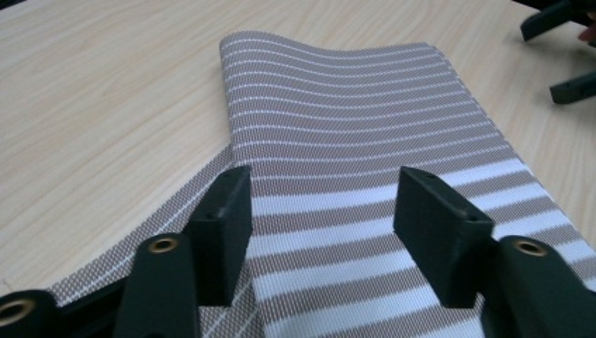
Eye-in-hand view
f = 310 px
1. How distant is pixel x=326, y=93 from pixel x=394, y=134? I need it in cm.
The distance is about 6.8 cm.
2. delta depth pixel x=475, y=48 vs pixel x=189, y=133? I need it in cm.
Depth difference is 8.5 cm.
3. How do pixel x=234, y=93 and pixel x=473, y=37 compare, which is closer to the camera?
Pixel x=234, y=93.
